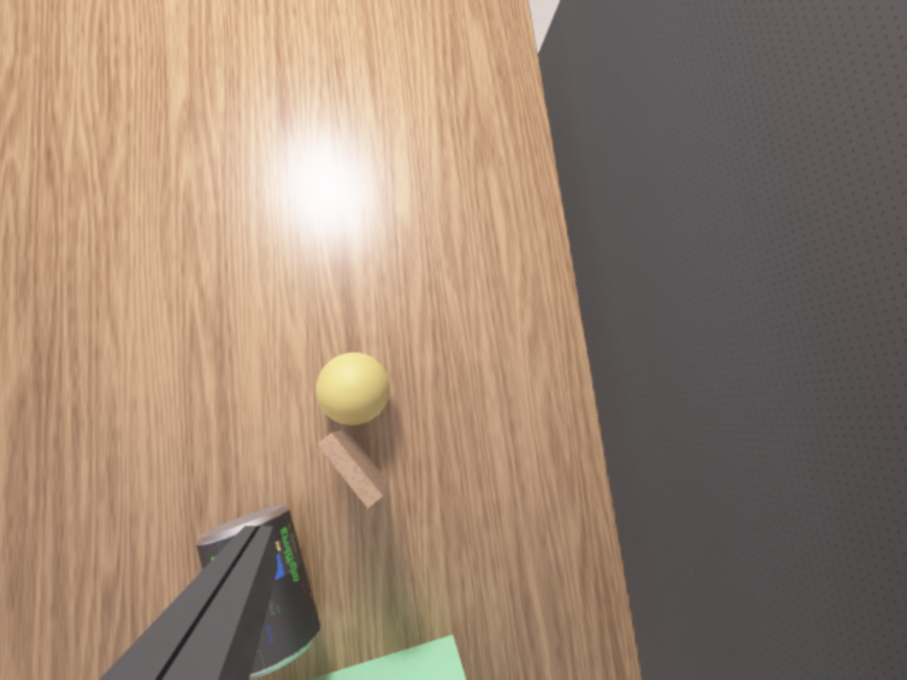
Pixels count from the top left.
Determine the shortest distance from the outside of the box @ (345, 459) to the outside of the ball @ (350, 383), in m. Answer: 0.006 m
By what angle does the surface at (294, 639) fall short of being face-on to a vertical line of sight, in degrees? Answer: 39°
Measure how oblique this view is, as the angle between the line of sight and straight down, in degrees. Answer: 13°
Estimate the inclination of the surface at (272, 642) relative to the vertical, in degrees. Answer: 74°
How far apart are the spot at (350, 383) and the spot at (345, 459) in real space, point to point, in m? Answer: 0.076 m
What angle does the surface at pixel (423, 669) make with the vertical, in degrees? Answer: 0°
